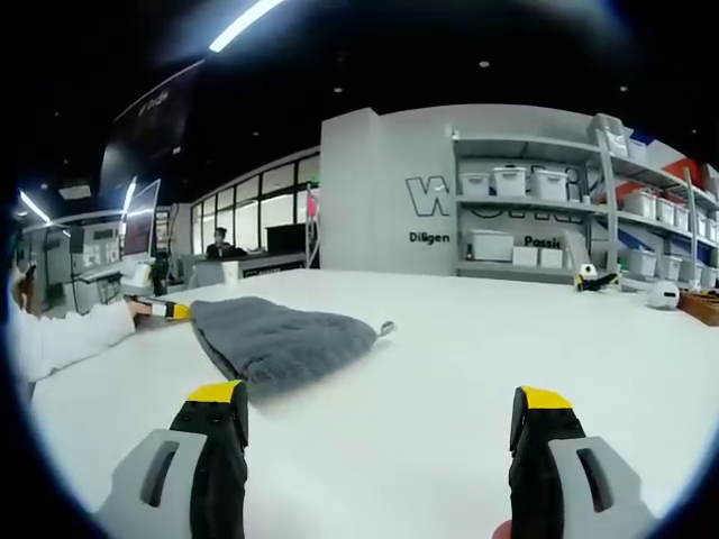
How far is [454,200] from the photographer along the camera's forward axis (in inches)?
70.21

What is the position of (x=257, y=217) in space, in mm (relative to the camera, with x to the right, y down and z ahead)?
(-2309, -1280, 4254)

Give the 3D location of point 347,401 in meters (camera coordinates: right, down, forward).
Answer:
(-0.024, 0.113, 0.202)

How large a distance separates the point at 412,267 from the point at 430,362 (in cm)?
248.1

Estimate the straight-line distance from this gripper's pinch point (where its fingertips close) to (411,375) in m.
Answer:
0.132

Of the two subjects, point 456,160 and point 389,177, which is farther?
point 389,177

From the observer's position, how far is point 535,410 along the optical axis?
0.225 feet

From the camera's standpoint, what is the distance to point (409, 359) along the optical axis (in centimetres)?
28.3

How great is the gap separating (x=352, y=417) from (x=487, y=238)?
82.63 inches

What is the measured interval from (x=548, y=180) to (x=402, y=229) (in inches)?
66.34

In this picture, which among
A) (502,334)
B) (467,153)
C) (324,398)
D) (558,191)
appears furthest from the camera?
(467,153)

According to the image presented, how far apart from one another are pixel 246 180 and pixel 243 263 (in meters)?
3.229

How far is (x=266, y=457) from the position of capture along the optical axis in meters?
0.123

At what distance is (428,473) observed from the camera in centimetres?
11.5

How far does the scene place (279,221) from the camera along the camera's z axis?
13.298 ft

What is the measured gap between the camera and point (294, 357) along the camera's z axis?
0.226 metres

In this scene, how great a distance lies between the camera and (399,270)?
9.123 feet

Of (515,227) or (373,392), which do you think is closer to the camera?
(373,392)

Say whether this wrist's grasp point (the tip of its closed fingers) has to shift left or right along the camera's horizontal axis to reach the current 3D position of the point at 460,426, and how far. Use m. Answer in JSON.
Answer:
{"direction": "right", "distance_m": 0.060}

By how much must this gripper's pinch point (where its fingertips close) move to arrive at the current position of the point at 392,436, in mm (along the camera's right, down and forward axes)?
(4, 65, 28)

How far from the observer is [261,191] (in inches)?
162.90

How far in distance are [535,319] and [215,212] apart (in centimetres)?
653.6

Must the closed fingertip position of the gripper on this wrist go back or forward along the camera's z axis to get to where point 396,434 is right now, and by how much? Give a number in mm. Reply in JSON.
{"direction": "forward", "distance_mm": 30}

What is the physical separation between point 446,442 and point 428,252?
255.8 centimetres

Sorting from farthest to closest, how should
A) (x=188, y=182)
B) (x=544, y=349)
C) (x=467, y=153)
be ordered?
(x=188, y=182)
(x=467, y=153)
(x=544, y=349)

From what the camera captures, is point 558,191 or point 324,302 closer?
point 324,302

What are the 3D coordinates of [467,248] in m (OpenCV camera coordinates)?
(0.908, -0.309, 2.138)
